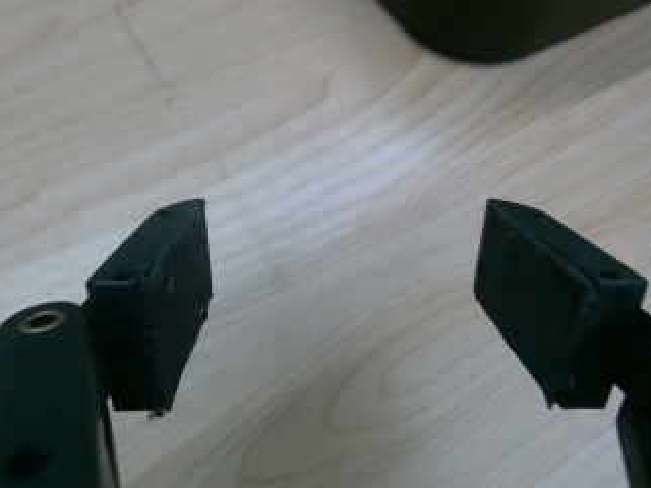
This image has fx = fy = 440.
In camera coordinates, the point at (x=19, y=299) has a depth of 15 cm.
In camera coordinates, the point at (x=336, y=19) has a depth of 22 cm.
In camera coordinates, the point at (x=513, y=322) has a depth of 9 cm.
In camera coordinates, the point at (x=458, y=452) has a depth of 14 cm.
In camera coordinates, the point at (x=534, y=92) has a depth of 21 cm.
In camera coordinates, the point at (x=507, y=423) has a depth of 15 cm.
